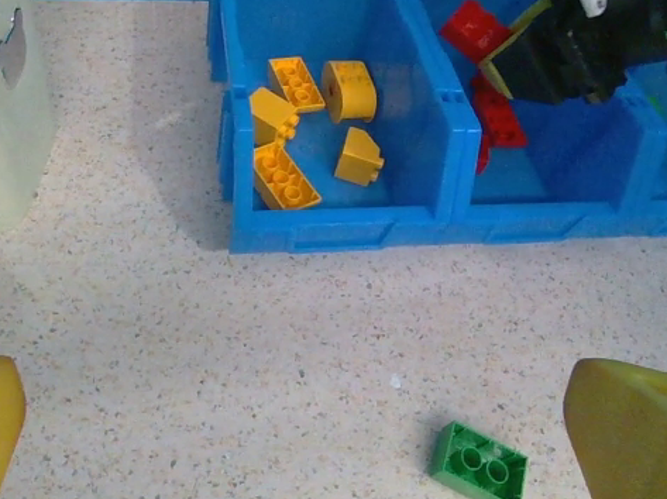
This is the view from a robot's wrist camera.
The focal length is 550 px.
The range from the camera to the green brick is 0.326 metres.
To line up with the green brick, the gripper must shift right.
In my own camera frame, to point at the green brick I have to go down.
